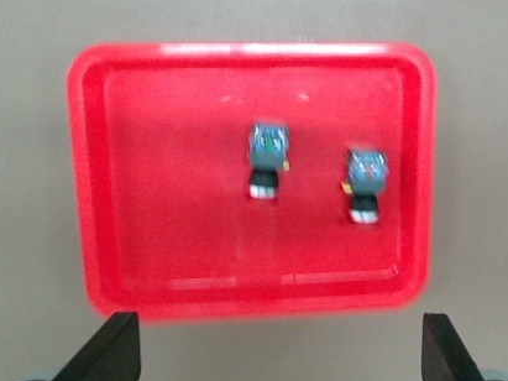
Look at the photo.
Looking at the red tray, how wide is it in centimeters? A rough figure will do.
33 centimeters
